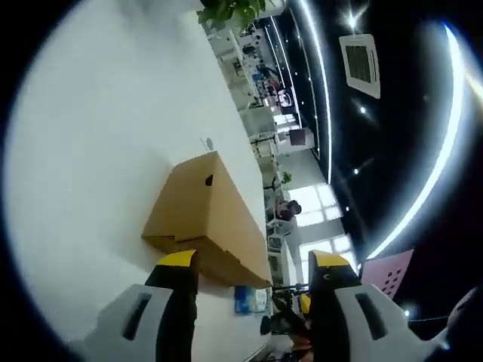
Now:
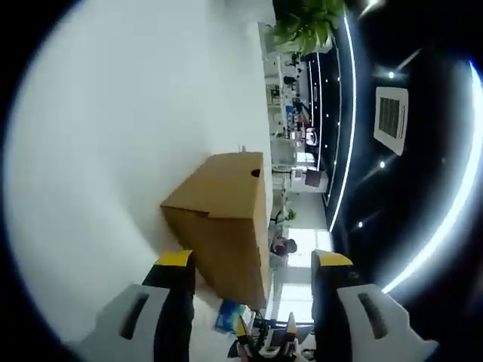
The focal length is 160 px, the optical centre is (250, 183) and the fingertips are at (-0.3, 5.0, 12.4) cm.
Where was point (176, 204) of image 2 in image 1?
[150, 233]
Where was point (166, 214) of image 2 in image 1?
[148, 240]
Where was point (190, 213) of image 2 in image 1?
[164, 238]
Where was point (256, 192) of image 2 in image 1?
[210, 203]
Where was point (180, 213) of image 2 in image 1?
[158, 238]
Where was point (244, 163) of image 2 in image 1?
[198, 172]
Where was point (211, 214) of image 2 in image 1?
[176, 237]
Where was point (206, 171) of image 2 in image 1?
[168, 191]
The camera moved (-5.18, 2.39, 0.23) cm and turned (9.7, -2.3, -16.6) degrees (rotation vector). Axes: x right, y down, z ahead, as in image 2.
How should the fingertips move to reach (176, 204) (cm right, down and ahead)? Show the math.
Same point in image 1: (150, 233)
Lens distortion: too large to triangulate
Depth ≈ 16.1 cm
Right of the camera ≈ -8.2 cm
Down from the camera ≈ 2.3 cm
Offset = (right, down, depth) - fingertips = (-8.2, 2.3, 16.1) - (-0.3, 5.0, 12.4) = (-7.9, -2.7, 3.7) cm
Between the fingers? no
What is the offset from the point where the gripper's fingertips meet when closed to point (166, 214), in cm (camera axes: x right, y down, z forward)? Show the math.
Same point in image 1: (148, 240)
Lens distortion: too large to triangulate
Depth ≈ 16.7 cm
Right of the camera ≈ -9.9 cm
Down from the camera ≈ 3.6 cm
Offset = (right, down, depth) - fingertips = (-9.9, 3.6, 16.7) - (-0.3, 5.0, 12.4) = (-9.6, -1.4, 4.3) cm
Between the fingers? no
